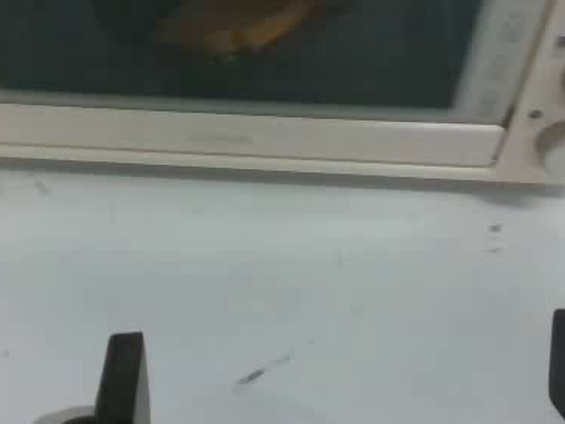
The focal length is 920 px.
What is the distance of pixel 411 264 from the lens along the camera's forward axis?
2.240ft

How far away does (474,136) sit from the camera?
2.170 ft

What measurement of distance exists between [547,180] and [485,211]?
54 mm

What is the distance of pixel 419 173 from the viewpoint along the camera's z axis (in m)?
0.70

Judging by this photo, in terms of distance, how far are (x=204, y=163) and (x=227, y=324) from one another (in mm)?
135

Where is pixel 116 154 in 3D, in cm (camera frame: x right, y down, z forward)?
(-12.8, -4.4, 70.6)

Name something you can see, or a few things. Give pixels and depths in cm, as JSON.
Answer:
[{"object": "oven", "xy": [233, 23], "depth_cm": 61.0}]

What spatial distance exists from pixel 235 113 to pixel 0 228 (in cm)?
20.0

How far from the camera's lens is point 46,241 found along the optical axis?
0.68 m

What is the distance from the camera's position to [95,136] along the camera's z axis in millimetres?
698

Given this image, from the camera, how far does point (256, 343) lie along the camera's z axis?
0.63 meters

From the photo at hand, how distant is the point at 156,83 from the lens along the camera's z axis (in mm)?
658

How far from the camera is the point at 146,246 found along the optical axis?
0.68 metres

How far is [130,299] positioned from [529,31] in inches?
12.55

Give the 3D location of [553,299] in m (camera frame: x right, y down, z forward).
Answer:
(0.188, 0.062, 0.665)
